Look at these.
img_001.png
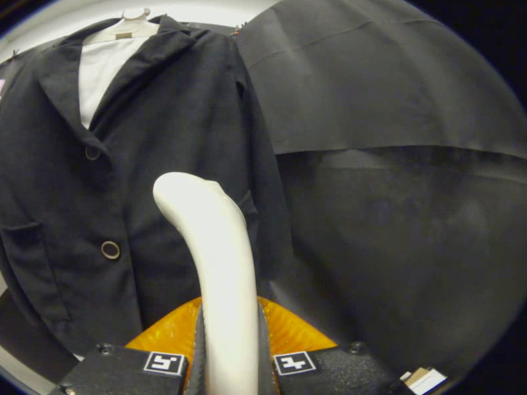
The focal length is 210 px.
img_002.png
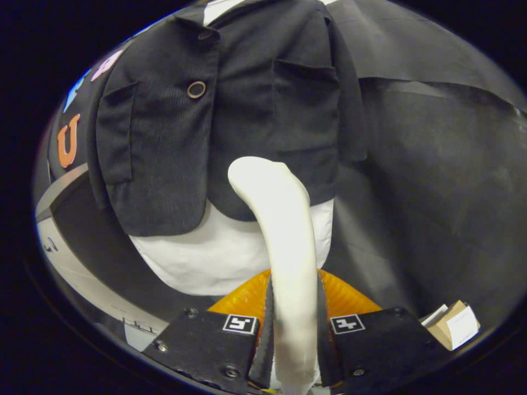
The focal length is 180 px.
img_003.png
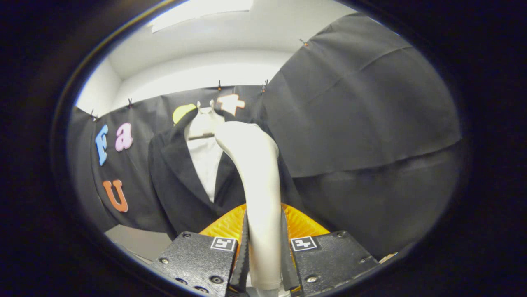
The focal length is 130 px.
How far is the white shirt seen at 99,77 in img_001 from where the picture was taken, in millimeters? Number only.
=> 162
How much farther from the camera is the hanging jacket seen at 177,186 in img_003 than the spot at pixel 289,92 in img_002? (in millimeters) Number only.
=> 89
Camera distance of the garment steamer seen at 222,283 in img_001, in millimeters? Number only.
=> 99
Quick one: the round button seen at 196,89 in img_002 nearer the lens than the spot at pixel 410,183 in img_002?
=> yep
